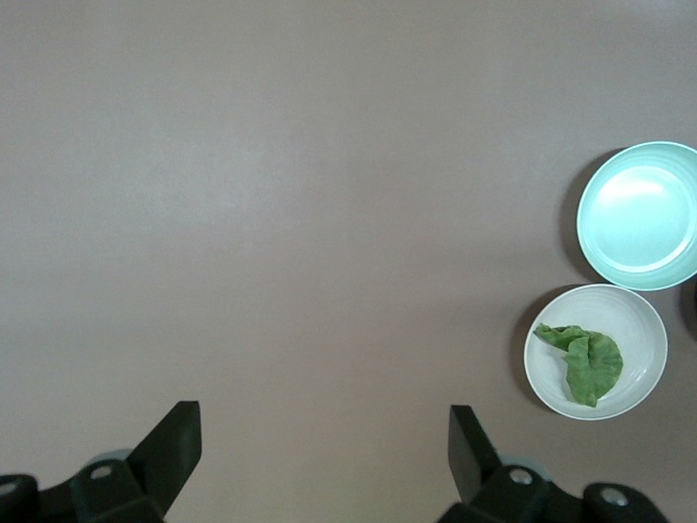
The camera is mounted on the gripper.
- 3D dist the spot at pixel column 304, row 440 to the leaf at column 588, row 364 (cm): 42.2
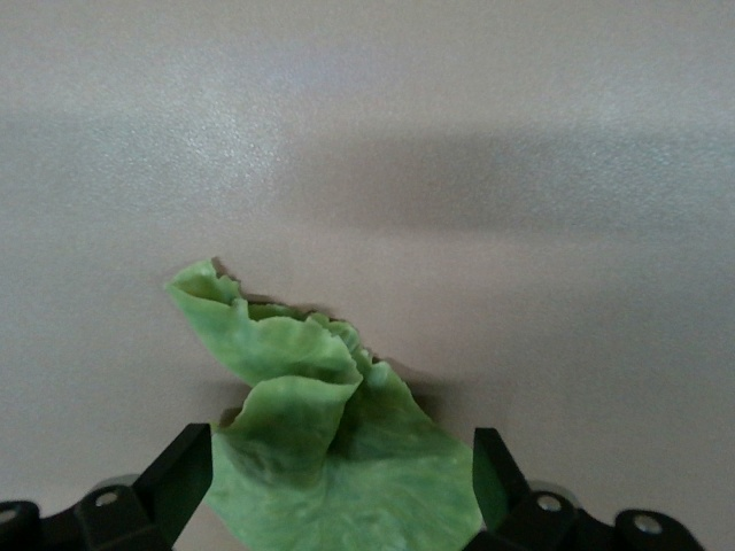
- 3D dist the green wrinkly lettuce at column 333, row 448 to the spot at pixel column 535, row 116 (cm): 12.9
